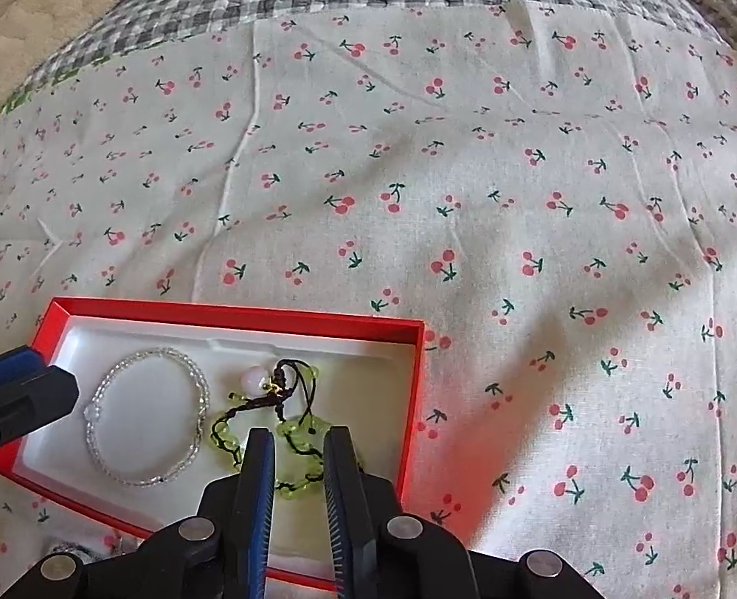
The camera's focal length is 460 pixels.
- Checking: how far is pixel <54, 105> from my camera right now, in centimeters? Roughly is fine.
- 34 cm
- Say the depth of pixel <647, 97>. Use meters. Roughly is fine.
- 0.26 m
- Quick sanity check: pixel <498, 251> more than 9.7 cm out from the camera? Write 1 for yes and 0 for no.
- 1
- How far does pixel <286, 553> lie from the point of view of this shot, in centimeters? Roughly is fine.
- 14 cm
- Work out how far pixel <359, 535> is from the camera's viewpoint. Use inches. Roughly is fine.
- 3 in
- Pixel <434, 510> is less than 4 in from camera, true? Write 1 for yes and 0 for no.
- 0
